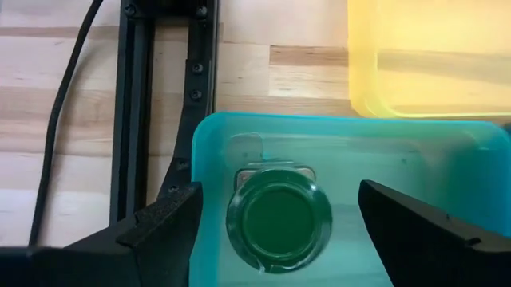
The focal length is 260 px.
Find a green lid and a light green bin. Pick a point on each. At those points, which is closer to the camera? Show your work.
Green lid: pixel (279, 219), depth: about 10.7 cm
Light green bin: pixel (447, 183), depth: about 21.1 cm
Comparison: 10.7 < 21.1
Answer: green lid
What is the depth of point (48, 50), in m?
0.223
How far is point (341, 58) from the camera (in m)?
0.217
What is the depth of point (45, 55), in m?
0.223
